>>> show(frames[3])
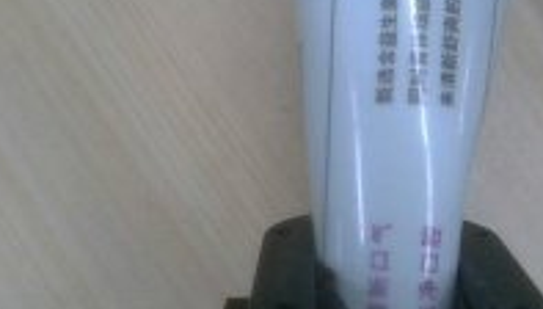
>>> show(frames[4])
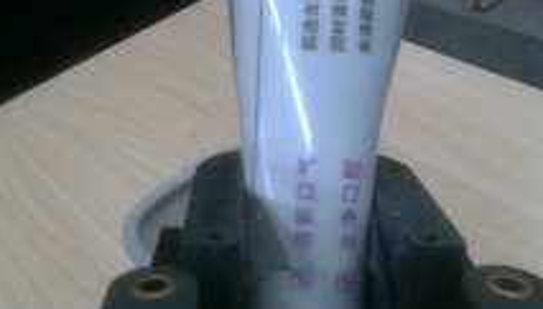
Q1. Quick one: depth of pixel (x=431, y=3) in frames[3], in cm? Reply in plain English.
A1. Looks like 8.0 cm.

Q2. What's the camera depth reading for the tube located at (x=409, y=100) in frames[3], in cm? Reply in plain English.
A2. Approximately 8.1 cm.

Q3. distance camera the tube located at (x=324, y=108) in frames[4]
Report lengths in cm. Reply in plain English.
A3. Roughly 8.2 cm.

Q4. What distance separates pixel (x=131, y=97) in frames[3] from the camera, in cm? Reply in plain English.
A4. Estimated at 15.7 cm.

